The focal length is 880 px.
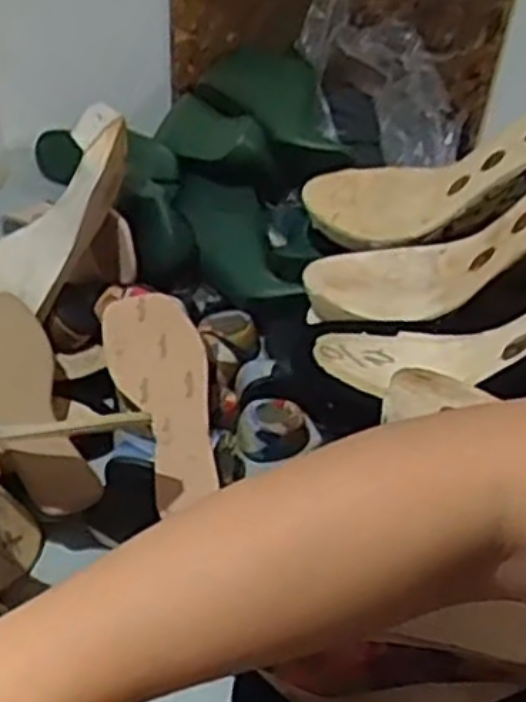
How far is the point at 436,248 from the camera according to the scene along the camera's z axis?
653mm

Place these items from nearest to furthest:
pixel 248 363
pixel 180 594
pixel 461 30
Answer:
1. pixel 180 594
2. pixel 248 363
3. pixel 461 30

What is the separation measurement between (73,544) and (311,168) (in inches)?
18.83

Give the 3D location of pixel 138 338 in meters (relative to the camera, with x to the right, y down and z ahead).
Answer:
(-0.113, -0.010, 0.800)

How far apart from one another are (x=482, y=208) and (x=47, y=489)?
396 mm

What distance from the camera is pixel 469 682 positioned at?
1.237 feet

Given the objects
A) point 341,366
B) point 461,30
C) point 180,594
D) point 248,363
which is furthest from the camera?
point 461,30

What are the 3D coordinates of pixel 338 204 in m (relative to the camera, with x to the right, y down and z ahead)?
(0.055, -0.109, 0.721)

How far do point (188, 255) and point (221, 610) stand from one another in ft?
2.20

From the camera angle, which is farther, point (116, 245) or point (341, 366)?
point (116, 245)

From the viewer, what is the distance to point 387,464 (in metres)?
0.28

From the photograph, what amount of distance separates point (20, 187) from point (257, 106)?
1.048 feet

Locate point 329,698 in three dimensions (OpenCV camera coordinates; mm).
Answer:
(32, 162, 397)

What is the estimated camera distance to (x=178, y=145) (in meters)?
1.04

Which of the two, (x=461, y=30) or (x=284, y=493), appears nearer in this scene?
(x=284, y=493)

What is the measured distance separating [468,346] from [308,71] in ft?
1.83

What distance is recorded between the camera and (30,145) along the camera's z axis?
3.815 feet

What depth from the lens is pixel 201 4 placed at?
1.07 meters

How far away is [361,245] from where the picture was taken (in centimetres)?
70.6

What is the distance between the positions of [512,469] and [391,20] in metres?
0.85

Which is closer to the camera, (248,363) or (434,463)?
(434,463)

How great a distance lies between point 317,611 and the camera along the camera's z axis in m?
0.28

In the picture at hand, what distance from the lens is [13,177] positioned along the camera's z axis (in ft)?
3.74
